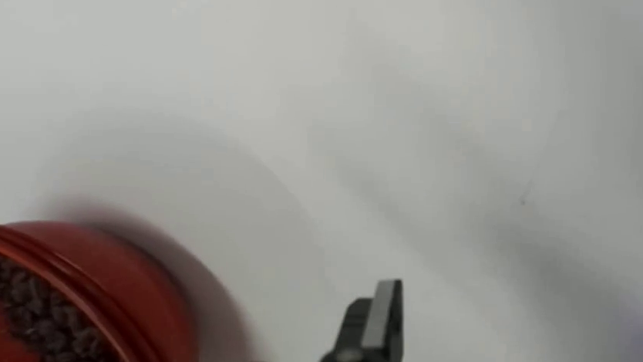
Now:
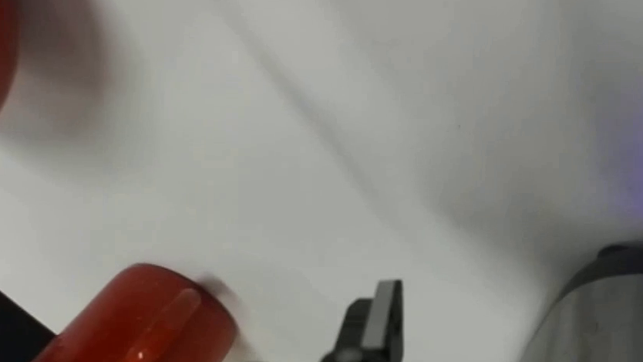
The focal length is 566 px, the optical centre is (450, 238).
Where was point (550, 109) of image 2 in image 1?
[542, 345]
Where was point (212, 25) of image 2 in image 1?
[322, 329]
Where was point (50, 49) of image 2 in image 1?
[214, 358]
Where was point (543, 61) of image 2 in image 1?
[530, 319]
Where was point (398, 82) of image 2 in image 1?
[444, 344]
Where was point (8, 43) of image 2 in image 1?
out of view
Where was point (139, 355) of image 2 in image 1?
out of view
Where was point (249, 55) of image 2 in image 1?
hidden
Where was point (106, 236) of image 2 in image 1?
out of view
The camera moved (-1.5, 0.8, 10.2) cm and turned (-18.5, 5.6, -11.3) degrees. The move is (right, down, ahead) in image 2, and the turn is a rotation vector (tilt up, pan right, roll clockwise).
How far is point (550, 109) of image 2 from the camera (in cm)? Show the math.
Match in image 1: (542, 345)
Lens distortion: small
Without the rotation = (542, 345) rotated by (18.5, -5.6, 11.3) degrees = (481, 172)
Shift in x = 481 − 550 = -69 px
Pixels from centre = 481 − 450 = 31 px
Depth = (focal length × move right − pixels from centre × move ahead) / shift = (566 × (-1.5) − 31 × 10.2) / (-69) = (-849 − 316.2) / (-69) = -1165.2 / (-69) = 16.9 cm
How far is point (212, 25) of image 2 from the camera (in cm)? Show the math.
Match in image 1: (322, 329)
Lens distortion: small
Without the rotation = (322, 329) rotated by (18.5, -5.6, 11.3) degrees = (263, 112)
Shift in y = 112 − 25 = 87 px
Pixels from centre = 112 − 238 = -126 px
Depth = (focal length × move down − pixels from centre × move ahead) / shift = (566 × 0.8 − (-126) × 10.2) / 87 = (452.8 − (-1285.2)) / 87 = 1738 / 87 = 20.0 cm
